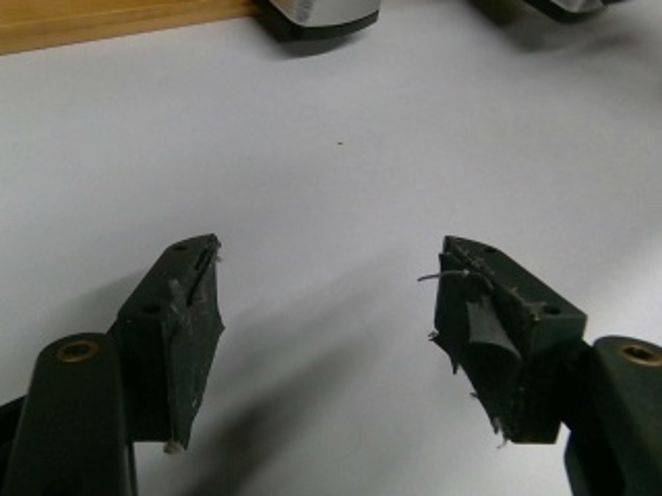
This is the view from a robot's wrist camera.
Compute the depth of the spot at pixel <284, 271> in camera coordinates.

13.5 centimetres

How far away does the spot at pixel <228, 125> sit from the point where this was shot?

15.6 centimetres

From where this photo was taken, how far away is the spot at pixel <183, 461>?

10.1 centimetres

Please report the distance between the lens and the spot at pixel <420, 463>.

12.2 centimetres

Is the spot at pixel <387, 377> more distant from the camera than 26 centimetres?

no

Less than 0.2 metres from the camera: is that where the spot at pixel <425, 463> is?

yes

